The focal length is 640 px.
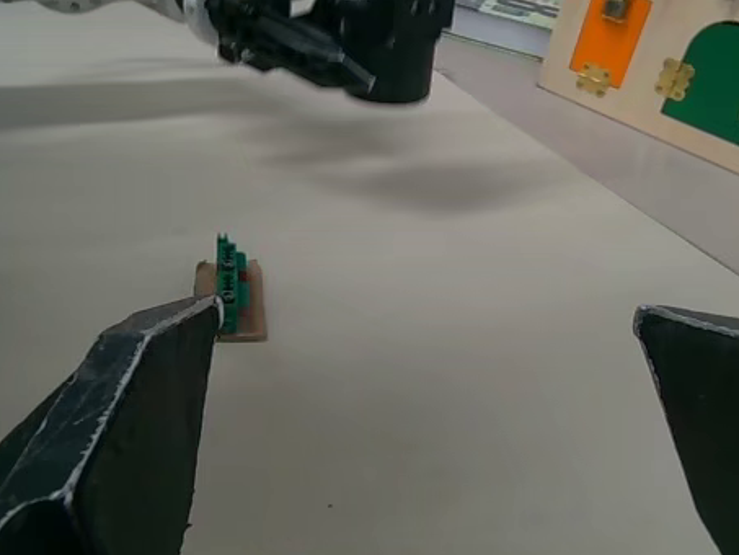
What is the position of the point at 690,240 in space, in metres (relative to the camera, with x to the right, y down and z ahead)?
(0.191, -0.021, 0.369)

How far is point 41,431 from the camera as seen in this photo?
0.065 meters

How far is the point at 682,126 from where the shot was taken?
0.483 m

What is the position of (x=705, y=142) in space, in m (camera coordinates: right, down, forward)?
(0.259, -0.103, 0.475)

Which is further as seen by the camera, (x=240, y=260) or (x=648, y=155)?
(x=648, y=155)

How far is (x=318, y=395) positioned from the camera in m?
0.235

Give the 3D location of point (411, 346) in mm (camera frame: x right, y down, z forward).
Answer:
(18, 28, 263)

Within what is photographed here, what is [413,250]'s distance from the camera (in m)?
0.318

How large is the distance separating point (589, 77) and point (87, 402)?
53.4 centimetres

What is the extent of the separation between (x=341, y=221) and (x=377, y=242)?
2.4 centimetres

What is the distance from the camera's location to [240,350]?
248mm

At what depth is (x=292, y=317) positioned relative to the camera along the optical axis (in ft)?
0.878

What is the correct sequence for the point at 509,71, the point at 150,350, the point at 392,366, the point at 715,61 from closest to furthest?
1. the point at 150,350
2. the point at 392,366
3. the point at 715,61
4. the point at 509,71

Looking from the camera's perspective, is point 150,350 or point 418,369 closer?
point 150,350

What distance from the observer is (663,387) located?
0.096 m

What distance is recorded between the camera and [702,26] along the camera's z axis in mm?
453

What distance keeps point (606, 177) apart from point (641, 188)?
0.081ft

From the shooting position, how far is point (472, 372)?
0.254m

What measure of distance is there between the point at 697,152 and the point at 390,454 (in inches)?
15.54

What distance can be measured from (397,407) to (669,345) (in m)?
0.150

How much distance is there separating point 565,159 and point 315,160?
0.588ft

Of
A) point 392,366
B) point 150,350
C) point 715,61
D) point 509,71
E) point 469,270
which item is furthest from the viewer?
point 509,71

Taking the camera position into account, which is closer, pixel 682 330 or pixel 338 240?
pixel 682 330
